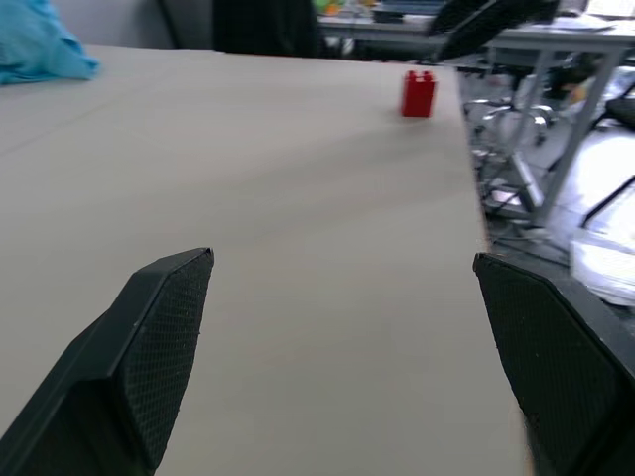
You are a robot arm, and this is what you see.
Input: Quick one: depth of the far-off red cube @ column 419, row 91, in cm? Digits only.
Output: 43.2
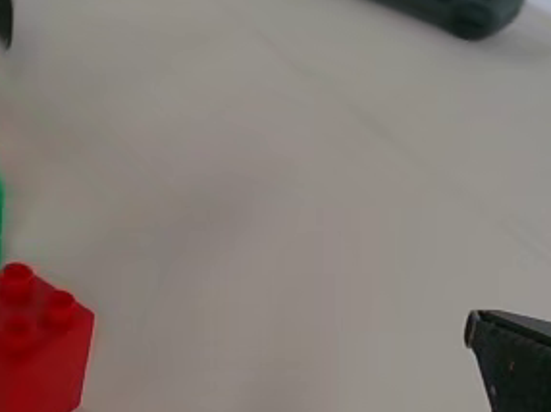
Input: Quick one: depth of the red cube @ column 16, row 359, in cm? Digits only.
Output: 18.4
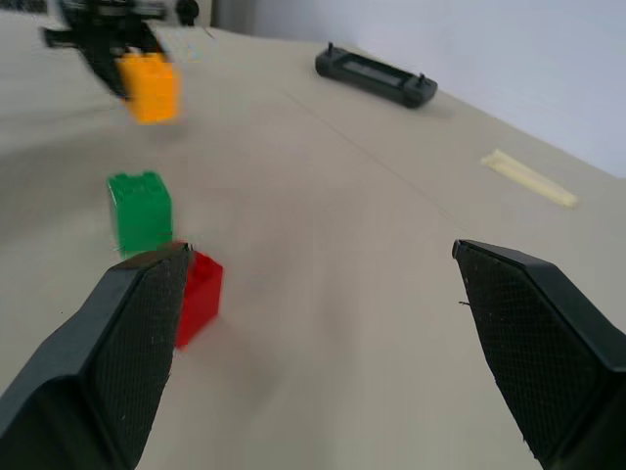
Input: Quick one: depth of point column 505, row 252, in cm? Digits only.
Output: 8.5
